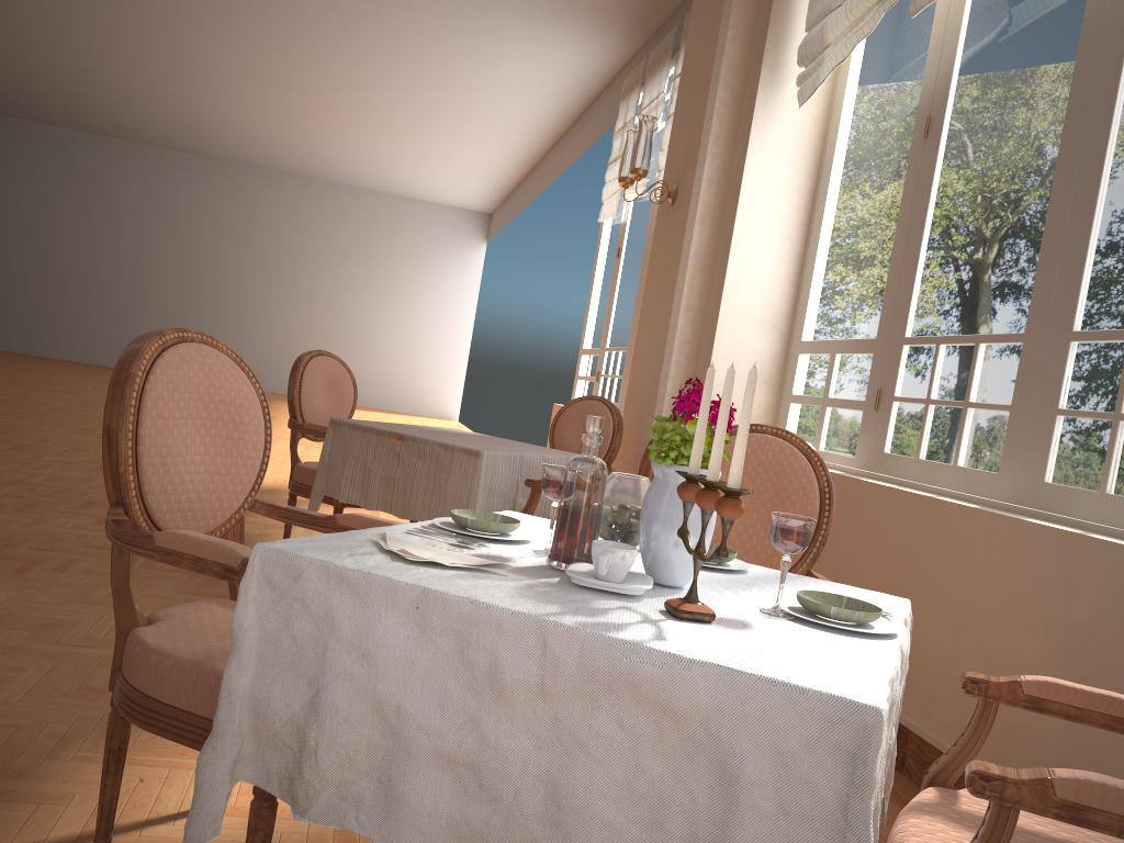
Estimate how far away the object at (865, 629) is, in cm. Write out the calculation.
Edges: (785, 610), (897, 630)
Physical size ≈ 15.9 cm
Size in the image = sqrt((897 - 785)^2 + (630 - 610)^2) = 114 px
Focal length ≈ 970 px
Distance = focal length * physical size / size in the image = 970 * 15.9 / 114 = 135.3 cm
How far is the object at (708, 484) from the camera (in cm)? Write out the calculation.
Edges: (731, 365), (702, 623)
Physical size ≈ 32.4 cm
Size in the image = sqrt((731 - 702)^2 + (623 - 365)^2) = 260 px
Distance = focal length * physical size / size in the image = 970 * 32.4 / 260 = 120.9 cm
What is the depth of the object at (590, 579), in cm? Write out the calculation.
Edges: (565, 571), (652, 586)
Physical size ≈ 12.0 cm
Size in the image = sqrt((652 - 565)^2 + (586 - 571)^2) = 88 px
Distance = focal length * physical size / size in the image = 970 * 12.0 / 88 = 132.3 cm
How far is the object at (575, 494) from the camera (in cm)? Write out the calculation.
Edges: (594, 415), (564, 570)
Physical size ≈ 22.8 cm
Size in the image = sqrt((594 - 564)^2 + (570 - 415)^2) = 158 px
Distance = focal length * physical size / size in the image = 970 * 22.8 / 158 = 140.0 cm
